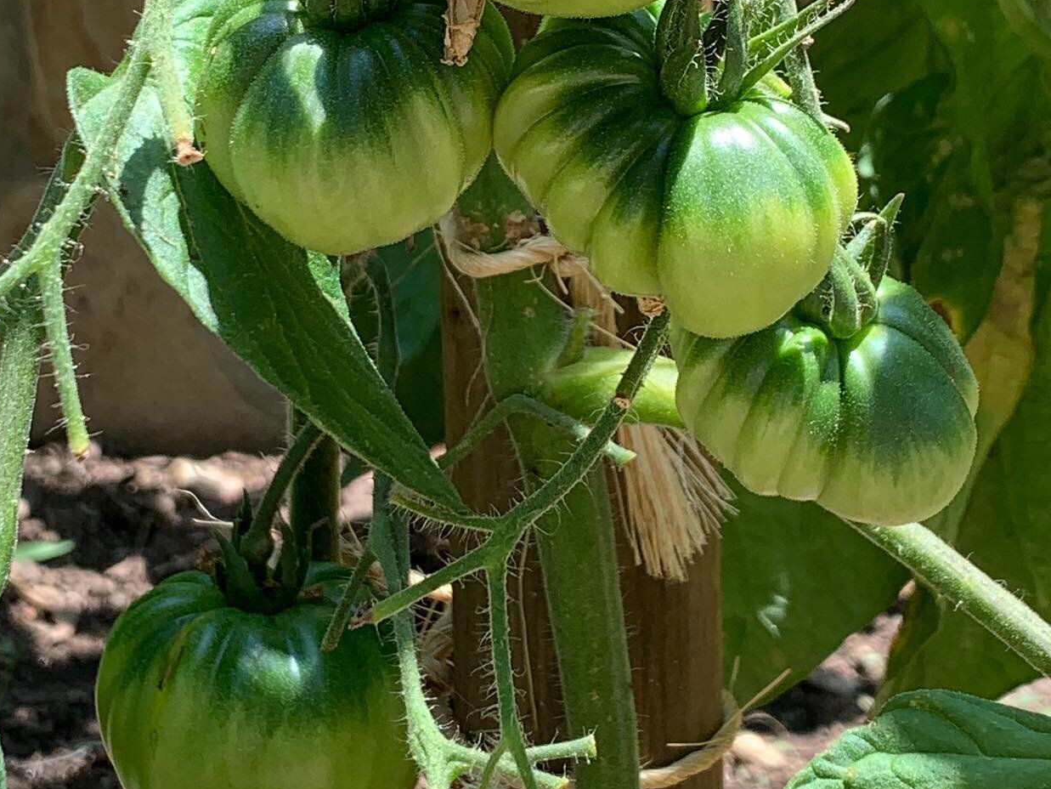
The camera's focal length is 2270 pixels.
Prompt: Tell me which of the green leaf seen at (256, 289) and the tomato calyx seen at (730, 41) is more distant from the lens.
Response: The green leaf.

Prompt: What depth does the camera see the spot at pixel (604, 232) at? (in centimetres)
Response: 43.6 cm.

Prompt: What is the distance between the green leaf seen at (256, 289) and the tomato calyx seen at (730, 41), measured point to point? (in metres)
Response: 0.122 m.

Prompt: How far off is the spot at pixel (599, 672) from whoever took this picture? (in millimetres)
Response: 576 mm.

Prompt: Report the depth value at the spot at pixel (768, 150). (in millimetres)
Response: 420 mm.

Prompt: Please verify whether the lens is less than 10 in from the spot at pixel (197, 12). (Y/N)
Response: N.

